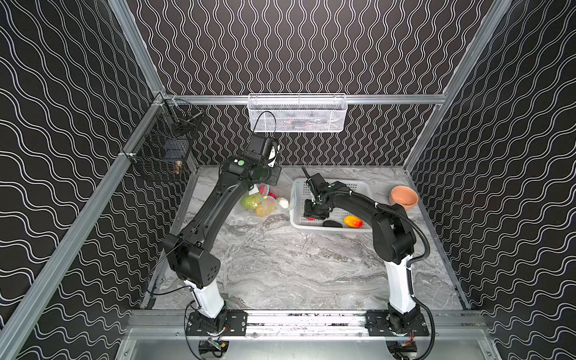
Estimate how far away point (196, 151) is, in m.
1.200
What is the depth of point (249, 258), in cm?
91.2
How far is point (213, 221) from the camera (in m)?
0.479
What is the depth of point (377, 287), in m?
0.839
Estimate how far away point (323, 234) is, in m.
0.975
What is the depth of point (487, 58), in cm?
77.2
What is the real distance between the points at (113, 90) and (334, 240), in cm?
95.2
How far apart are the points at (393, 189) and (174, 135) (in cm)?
99.0
